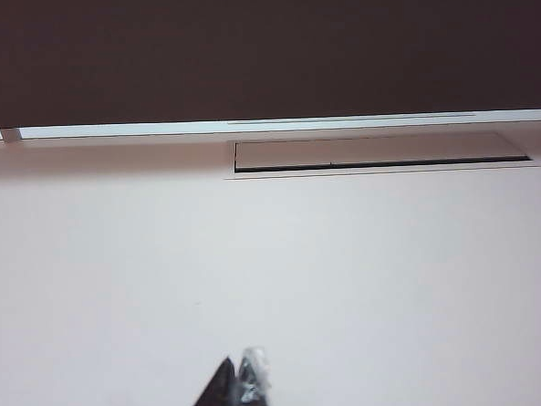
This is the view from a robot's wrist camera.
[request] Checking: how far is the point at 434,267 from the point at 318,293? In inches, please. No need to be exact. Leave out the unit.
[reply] 4
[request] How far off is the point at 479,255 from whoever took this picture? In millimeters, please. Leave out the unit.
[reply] 364
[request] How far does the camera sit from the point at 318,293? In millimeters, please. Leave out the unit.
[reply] 326
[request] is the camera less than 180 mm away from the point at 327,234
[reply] no
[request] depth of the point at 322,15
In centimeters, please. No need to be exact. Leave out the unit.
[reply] 53
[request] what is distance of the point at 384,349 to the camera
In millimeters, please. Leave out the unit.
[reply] 278
